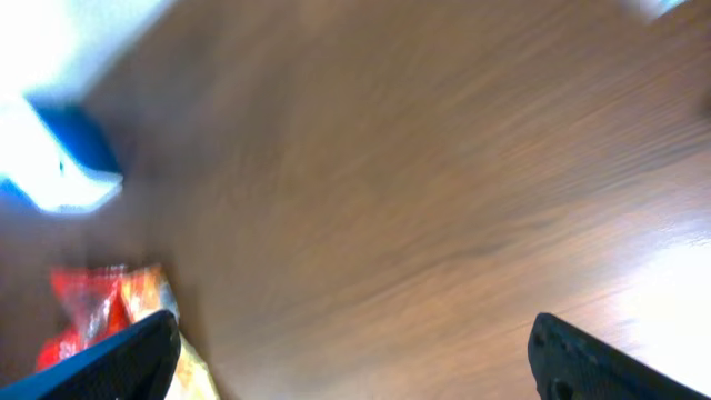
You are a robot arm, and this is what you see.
Depth-wise, of point column 663, row 250 and point column 196, row 50, the nearer is point column 663, row 250.
distance from point column 424, row 91 to point column 599, row 176 is roughly 0.172 m
The direct distance between point column 196, row 50 and point column 409, row 251 works out to 0.355 m.
Point column 480, row 203 is at a depth of 0.340 m.
Relative to the camera, point column 32, row 259 sits at a depth of 0.561 m.
Relative to the camera, point column 599, row 176 sits at a depth of 0.307 m.
Point column 424, row 91 sits 0.355 m from the camera.
